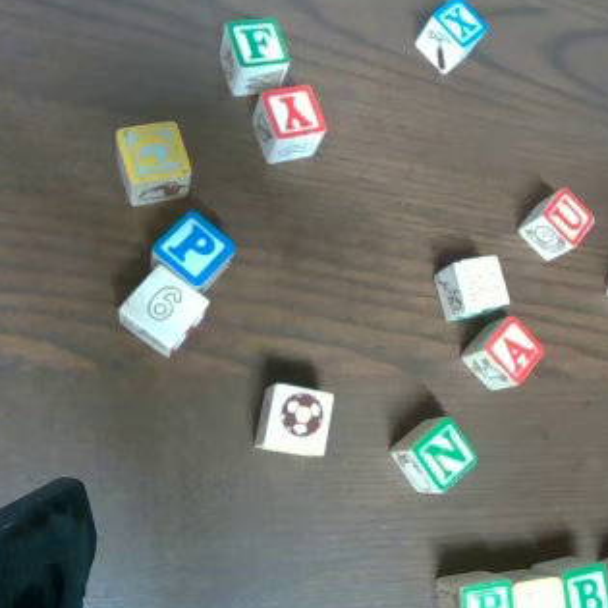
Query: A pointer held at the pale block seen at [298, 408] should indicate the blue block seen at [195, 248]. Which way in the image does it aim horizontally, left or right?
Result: Left.
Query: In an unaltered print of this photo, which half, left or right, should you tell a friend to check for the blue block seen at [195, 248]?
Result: Left.
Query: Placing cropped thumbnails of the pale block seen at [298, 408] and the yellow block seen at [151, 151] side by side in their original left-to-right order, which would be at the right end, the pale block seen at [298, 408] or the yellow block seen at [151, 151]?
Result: The pale block.
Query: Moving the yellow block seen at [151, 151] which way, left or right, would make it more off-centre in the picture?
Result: Left.
